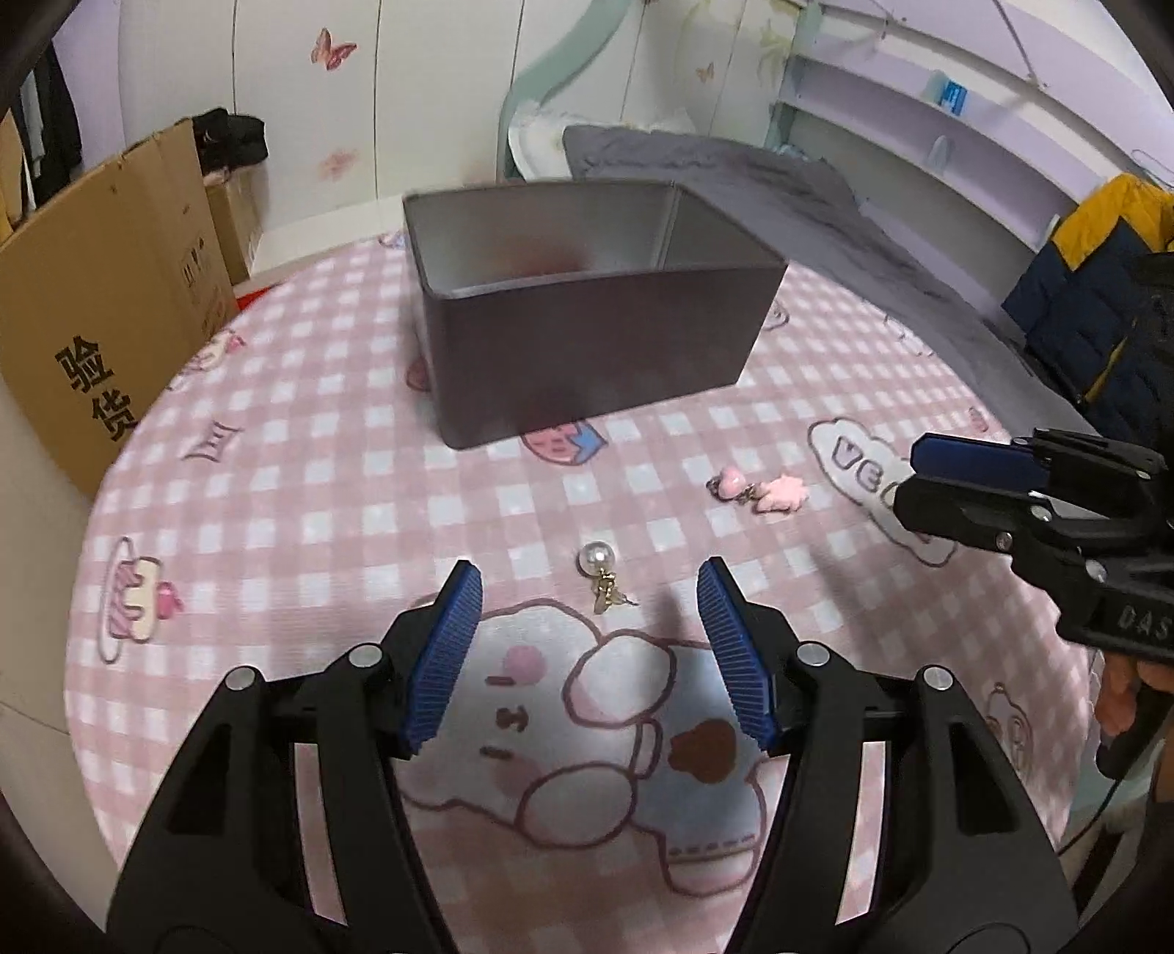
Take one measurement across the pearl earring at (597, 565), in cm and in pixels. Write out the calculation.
Physical size ≈ 2.1 cm
Opposite edges: (589, 543), (613, 606)
Size in pixels = √((613 - 589)² + (606 - 543)²) = 67 px
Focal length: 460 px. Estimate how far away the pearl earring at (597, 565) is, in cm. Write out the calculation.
Depth = focal length · physical size / size in pixels = 460 · 2.1 / 67 = 14.4 cm
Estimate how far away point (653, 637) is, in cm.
12.9
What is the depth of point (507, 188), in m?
0.178
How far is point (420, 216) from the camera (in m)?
0.169
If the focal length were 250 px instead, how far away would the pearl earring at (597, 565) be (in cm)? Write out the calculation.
Depth = focal length · physical size / size in pixels = 250 · 2.1 / 67 = 7.8 cm
